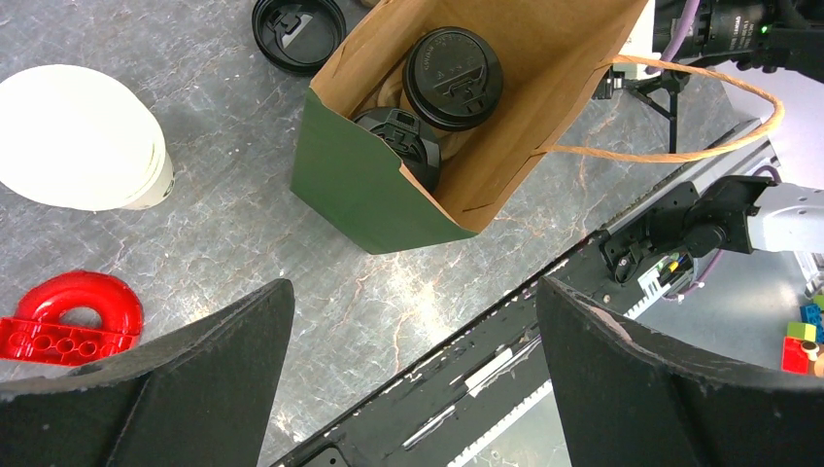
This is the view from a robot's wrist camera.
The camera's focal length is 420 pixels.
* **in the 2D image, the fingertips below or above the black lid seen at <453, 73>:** below
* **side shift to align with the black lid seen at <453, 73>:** right by 33 mm
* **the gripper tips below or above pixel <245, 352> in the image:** above
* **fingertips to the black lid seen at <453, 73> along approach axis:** 255 mm
